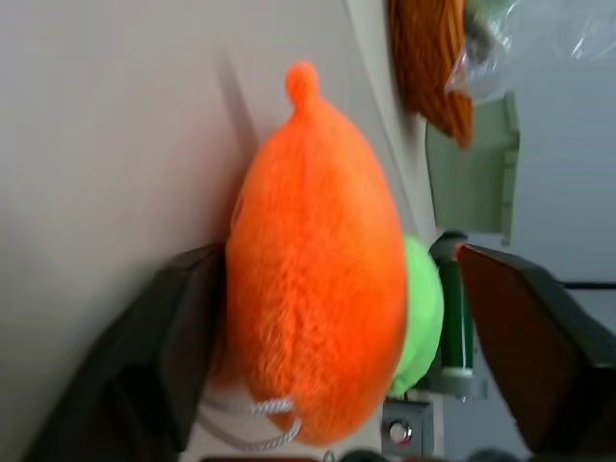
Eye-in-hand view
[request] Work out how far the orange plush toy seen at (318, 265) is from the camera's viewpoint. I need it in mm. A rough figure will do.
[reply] 78
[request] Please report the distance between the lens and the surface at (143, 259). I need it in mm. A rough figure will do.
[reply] 80
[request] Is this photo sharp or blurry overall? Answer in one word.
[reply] Blurry
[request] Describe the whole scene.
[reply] A bright orange, fuzzy, rounded object with a small nub at one end and a pale string at the other is between two dark gripper fingers. A bright green rounded object and a dark green cylinder are next to it, and a pale, plain surface fills the left side. A bundle of brownish-orange strands and some clear plastic are near the top right.
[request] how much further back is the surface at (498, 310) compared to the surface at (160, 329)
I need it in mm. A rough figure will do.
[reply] 23
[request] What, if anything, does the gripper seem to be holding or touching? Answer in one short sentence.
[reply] It seems to be holding a fuzzy orange object between its dark fingers.
